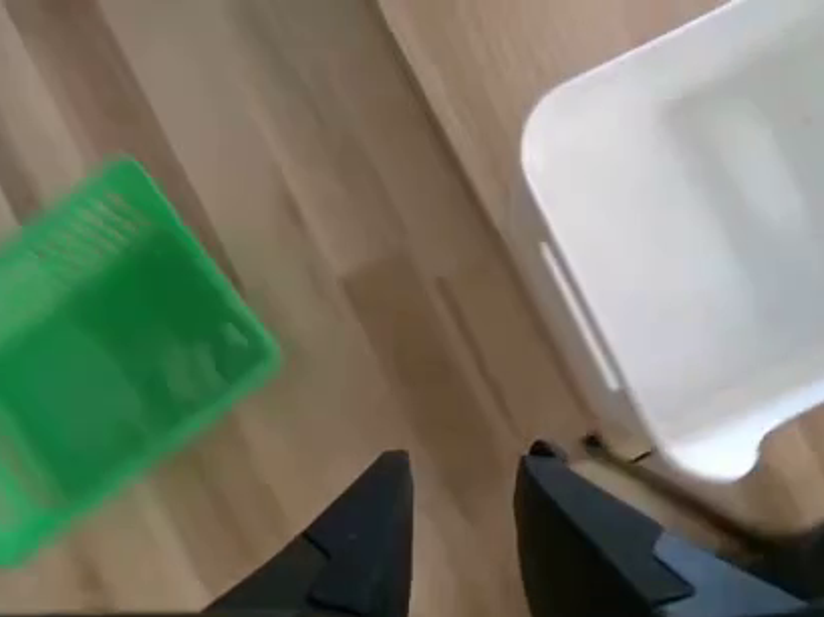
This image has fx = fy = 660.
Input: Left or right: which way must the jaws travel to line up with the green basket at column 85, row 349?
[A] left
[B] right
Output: [A] left
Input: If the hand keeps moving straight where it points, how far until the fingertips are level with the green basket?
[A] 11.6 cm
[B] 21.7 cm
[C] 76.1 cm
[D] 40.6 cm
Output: [B] 21.7 cm
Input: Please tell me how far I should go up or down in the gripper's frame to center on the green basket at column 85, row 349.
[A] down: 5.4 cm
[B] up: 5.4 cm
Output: [A] down: 5.4 cm
